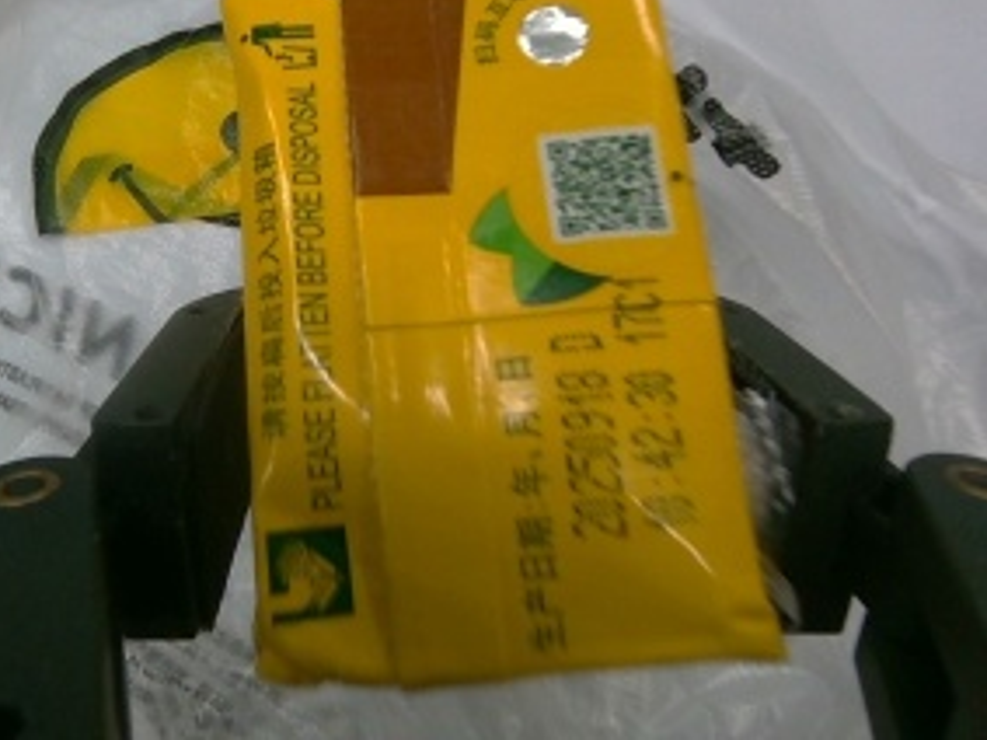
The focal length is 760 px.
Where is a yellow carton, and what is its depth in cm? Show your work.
Pixel: (503, 535)
Edges: (250, 328), (712, 290)
Span in the image = √((712 − 250)² + (328 − 290)²) = 464 px
Physical span ≈ 4.9 cm
Depth = focal length × physical span ÷ span in the image = 760 × 4.9 ÷ 464 = 8.0 cm
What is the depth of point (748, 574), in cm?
7.7
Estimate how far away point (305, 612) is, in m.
0.081
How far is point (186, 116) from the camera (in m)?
0.186
